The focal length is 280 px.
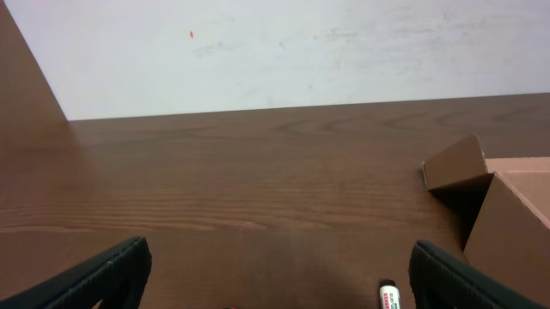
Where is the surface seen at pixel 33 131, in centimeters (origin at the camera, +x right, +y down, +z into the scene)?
(-51.9, -5.0, 58.6)

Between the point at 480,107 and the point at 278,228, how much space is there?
47.9 cm

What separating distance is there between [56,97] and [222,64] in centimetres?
40.4

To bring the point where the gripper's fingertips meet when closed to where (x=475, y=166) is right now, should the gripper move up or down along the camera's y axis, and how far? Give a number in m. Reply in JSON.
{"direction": "up", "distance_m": 0.023}

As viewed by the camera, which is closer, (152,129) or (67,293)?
(67,293)

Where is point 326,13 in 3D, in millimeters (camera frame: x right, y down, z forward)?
(89, -258, 504)

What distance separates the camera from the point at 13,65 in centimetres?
54.6

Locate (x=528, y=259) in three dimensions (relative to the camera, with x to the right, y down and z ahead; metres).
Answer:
(0.166, 0.069, 0.183)

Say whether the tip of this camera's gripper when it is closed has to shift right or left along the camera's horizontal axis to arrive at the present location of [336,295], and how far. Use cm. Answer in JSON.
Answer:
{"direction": "right", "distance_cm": 5.5}

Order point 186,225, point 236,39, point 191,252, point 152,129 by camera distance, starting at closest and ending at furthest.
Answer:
point 191,252
point 186,225
point 236,39
point 152,129

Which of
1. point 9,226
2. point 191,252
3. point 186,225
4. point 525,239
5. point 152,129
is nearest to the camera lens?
point 525,239

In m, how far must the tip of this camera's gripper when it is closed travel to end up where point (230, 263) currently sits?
0.219

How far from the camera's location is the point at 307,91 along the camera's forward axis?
0.589 m

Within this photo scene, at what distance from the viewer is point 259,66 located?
0.567 meters

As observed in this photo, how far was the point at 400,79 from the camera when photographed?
1.845 ft

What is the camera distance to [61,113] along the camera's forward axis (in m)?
0.649

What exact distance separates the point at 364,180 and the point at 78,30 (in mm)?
611

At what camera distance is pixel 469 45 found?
1.702 feet

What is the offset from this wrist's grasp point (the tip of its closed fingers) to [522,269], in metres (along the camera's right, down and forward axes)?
(0.169, 0.045, 0.094)

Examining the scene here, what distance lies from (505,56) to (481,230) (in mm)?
461

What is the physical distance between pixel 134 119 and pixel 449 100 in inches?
27.29

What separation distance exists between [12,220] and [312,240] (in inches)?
16.30

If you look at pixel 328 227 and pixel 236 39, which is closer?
pixel 328 227

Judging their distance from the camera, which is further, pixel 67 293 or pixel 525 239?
pixel 525 239

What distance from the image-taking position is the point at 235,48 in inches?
21.68

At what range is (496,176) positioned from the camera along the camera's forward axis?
8.59 inches

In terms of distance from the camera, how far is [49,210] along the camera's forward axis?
393 millimetres
